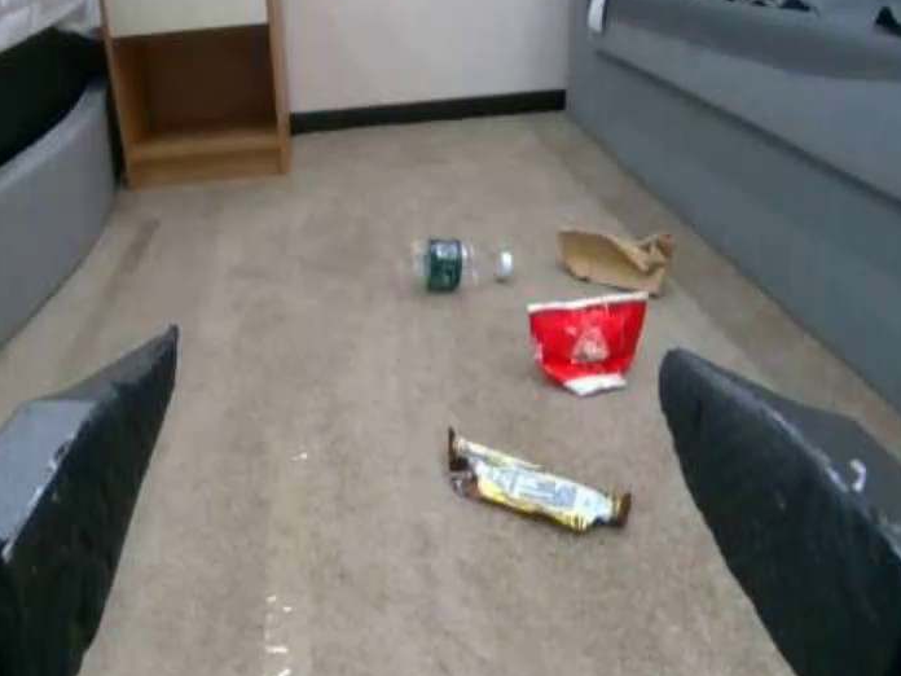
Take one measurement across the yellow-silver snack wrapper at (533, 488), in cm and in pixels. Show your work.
Physical size ≈ 19.1 cm
Edge pixels: (447, 456), (623, 522)
Size in the image = √((623 - 447)² + (522 - 456)²) = 188 px
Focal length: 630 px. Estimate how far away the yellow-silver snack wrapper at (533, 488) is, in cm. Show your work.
Depth = focal length · physical size / size in the image = 630 · 19.1 / 188 = 64.0 cm
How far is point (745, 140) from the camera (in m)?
0.999
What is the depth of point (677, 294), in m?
1.013
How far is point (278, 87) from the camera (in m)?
1.531
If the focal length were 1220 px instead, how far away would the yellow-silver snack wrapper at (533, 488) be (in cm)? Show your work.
Depth = focal length · physical size / size in the image = 1220 · 19.1 / 188 = 123.9 cm
